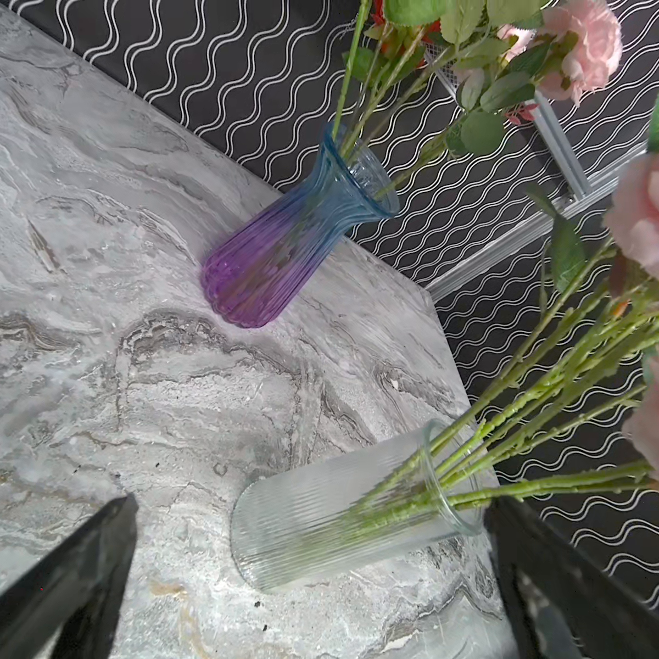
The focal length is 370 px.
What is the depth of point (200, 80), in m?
0.552
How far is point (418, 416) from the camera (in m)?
0.640
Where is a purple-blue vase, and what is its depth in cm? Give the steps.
Pixel: (256, 271)
Endpoints: (225, 319), (374, 155)
Size in pixels = sqrt((374 - 225)**2 + (319 - 155)**2) = 222 px
True size ~ 22.9 cm
Depth = focal length * true size / size in pixels = 370 * 22.9 / 222 = 38.2 cm
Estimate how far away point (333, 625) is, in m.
0.349
